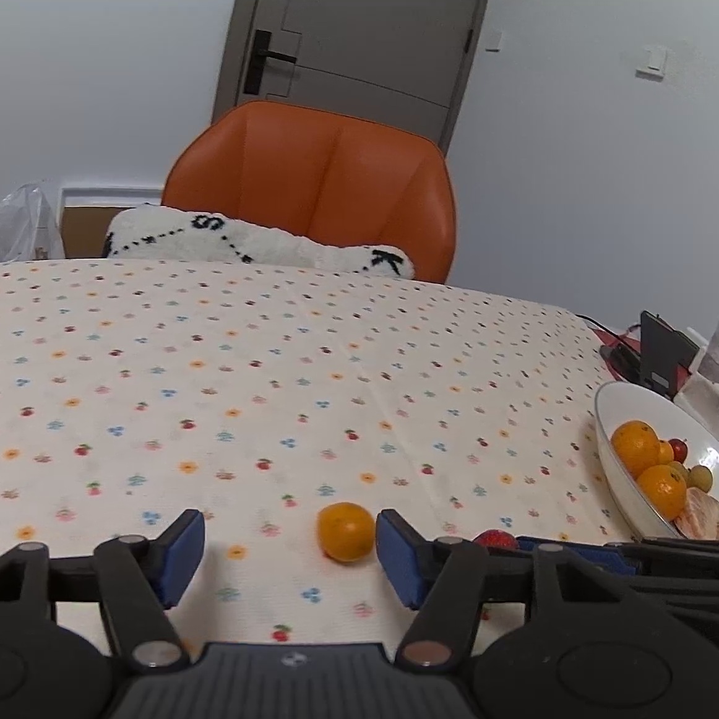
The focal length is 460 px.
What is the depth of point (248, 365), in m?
0.285
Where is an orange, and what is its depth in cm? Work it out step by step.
Position in the image: (346, 528)
Edge pixels: (345, 502), (345, 562)
Apparent size = 562 - 502 = 60 px
Actual size ≈ 2.4 cm
Depth = focal length · actual size / apparent size = 460 · 2.4 / 60 = 18.4 cm
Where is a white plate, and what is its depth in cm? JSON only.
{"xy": [622, 402], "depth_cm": 29.5}
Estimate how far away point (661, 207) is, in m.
0.718
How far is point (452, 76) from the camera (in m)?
1.301
